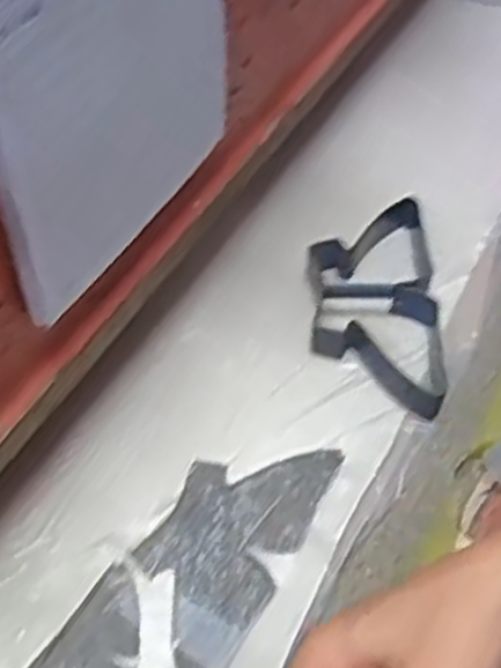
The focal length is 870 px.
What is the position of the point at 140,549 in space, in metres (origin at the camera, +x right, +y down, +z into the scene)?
(-0.068, 0.135, 0.559)

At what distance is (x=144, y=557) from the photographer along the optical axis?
55.8cm

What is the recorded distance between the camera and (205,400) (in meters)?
0.62

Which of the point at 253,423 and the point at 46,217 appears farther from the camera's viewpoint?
the point at 253,423

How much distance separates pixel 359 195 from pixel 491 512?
0.45m

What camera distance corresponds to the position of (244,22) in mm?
575

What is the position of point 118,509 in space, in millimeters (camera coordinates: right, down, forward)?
(-84, 113, 573)

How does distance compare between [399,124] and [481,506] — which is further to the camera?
[399,124]

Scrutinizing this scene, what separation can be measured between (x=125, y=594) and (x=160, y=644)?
0.04m

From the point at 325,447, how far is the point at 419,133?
48.8 cm

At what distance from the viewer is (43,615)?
533 millimetres

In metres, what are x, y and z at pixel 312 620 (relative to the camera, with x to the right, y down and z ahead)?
(0.037, 0.166, 0.510)

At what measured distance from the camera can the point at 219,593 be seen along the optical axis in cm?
54.8

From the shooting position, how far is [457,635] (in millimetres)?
344

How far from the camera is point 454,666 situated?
33.8 cm

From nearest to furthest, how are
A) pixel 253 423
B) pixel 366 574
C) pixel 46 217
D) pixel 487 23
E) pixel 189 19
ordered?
pixel 46 217, pixel 189 19, pixel 366 574, pixel 253 423, pixel 487 23

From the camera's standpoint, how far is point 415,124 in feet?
3.16

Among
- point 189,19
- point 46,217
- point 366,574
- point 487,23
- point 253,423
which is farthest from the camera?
point 487,23

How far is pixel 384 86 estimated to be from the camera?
0.96 metres

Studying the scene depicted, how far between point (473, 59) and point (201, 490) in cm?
62.5

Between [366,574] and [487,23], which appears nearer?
[366,574]

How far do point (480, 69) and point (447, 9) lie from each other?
0.08m

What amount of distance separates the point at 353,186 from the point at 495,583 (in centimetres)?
65.3
